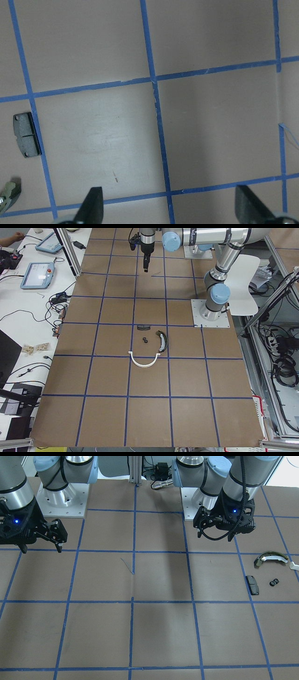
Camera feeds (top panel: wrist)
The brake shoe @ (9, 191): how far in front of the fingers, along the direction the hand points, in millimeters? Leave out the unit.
245

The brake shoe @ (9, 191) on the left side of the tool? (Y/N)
Y

